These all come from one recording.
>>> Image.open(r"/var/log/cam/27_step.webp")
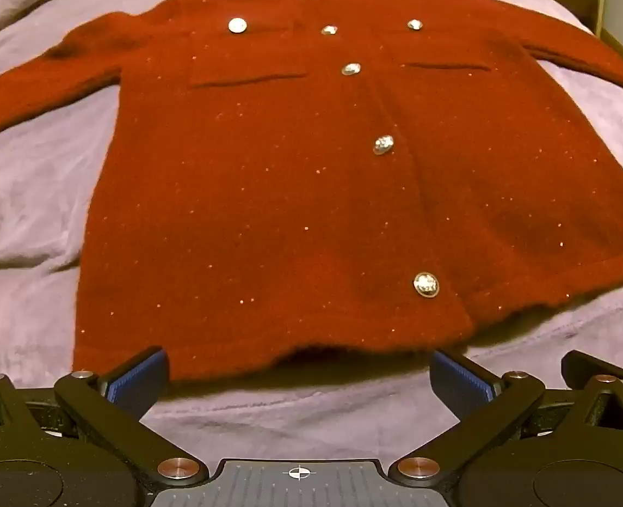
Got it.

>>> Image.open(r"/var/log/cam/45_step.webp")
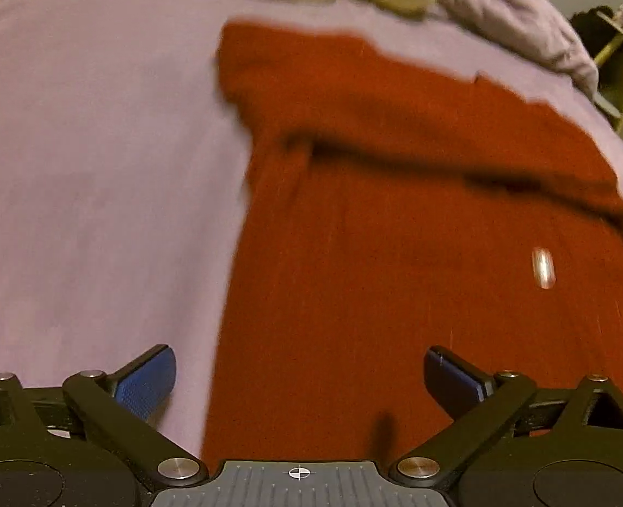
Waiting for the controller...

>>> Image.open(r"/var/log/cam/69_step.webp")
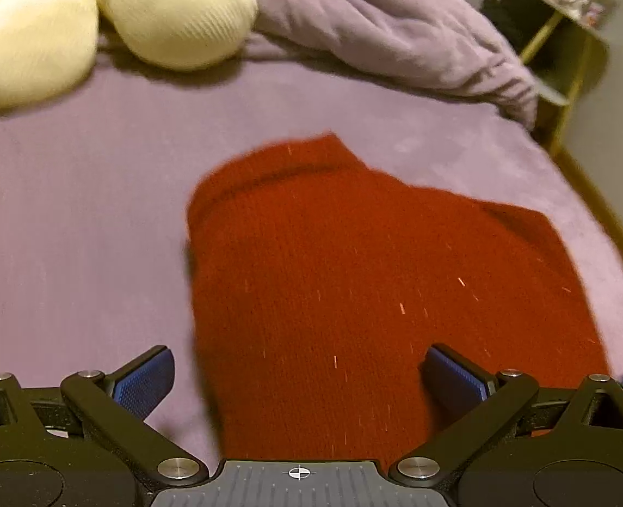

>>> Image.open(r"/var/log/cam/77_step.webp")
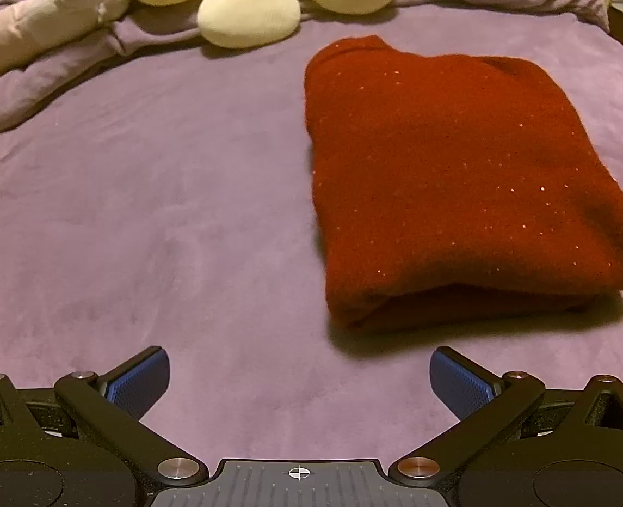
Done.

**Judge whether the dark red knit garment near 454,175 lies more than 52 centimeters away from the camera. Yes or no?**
no

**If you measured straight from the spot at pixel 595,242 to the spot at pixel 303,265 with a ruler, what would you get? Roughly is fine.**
roughly 21 centimeters

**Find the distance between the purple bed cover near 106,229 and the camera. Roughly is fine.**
roughly 36 centimeters

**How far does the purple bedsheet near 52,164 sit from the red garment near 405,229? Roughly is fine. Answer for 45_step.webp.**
roughly 23 centimeters

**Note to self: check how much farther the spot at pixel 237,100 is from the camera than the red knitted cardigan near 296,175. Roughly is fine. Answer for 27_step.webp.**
roughly 4 centimeters

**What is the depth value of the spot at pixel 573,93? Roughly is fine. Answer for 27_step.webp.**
roughly 40 centimeters

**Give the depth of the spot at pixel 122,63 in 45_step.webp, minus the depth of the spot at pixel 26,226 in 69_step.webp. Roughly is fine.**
7 centimeters

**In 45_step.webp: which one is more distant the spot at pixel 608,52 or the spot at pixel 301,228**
the spot at pixel 608,52

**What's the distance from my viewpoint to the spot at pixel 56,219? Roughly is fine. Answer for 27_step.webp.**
roughly 30 centimeters

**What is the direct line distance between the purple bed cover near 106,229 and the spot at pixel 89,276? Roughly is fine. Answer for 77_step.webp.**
roughly 6 centimeters

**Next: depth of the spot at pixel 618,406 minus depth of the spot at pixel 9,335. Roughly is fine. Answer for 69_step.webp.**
roughly -11 centimeters

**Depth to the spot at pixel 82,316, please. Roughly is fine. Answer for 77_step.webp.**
roughly 30 centimeters

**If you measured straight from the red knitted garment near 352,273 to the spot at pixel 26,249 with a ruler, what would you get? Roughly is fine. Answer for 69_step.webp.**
roughly 21 centimeters

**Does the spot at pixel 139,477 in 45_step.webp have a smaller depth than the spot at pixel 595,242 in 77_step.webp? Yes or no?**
yes

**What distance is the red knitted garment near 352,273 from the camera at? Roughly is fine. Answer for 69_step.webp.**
roughly 17 centimeters

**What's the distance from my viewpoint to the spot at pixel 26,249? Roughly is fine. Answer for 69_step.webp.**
roughly 22 centimeters

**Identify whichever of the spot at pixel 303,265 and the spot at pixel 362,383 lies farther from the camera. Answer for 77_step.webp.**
the spot at pixel 303,265

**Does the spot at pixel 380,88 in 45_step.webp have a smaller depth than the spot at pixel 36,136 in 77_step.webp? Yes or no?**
yes

